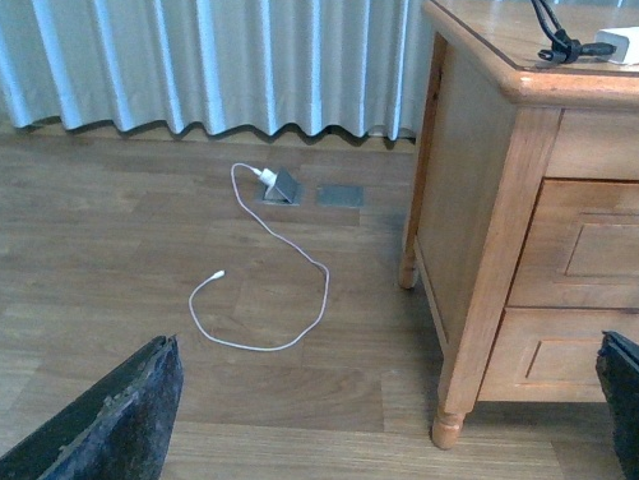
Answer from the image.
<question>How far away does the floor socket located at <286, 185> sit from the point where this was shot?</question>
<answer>135.4 centimetres.</answer>
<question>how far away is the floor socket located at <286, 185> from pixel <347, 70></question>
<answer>44.2 centimetres.</answer>
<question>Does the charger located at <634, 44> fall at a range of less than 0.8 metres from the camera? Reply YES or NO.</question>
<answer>YES.</answer>
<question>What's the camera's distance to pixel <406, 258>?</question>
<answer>96.6 centimetres.</answer>
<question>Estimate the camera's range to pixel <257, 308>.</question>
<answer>95.3 centimetres.</answer>
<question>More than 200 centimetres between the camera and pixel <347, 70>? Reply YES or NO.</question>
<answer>NO.</answer>
